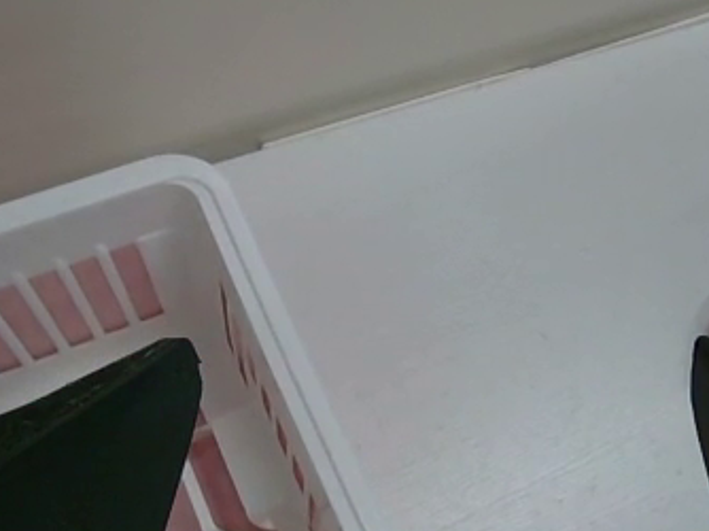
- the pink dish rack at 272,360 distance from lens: 14.8 inches
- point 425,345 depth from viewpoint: 21.3 inches
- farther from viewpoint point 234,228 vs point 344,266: point 344,266
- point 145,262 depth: 18.3 inches
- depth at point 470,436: 20.1 inches
